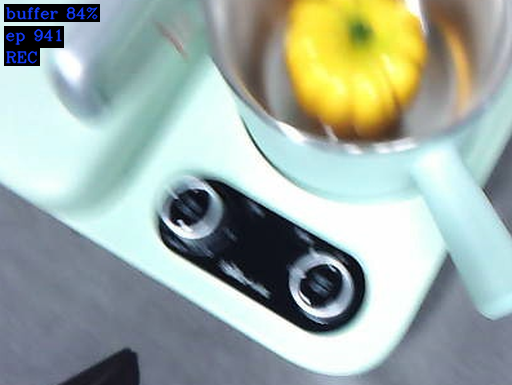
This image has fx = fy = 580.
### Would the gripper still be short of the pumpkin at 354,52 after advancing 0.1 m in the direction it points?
Yes

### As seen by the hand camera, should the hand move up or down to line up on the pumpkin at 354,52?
Up.

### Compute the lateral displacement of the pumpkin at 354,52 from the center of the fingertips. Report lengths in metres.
About 0.008 m to the right, I think.

